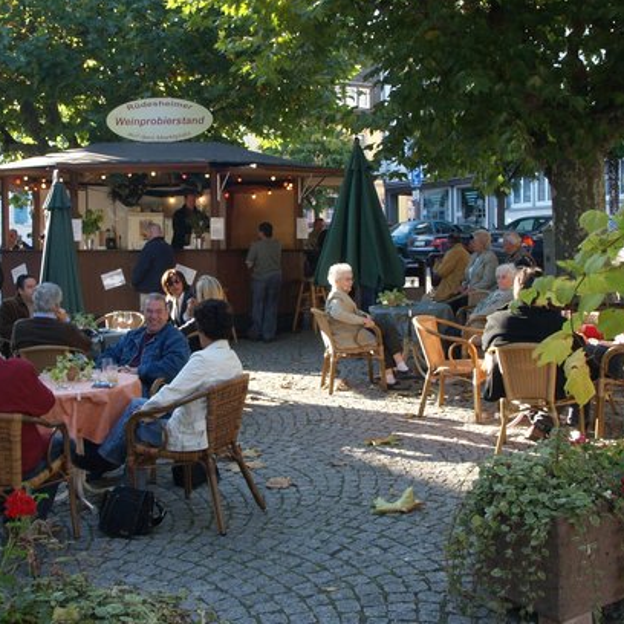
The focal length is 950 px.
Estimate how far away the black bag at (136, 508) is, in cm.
517.6
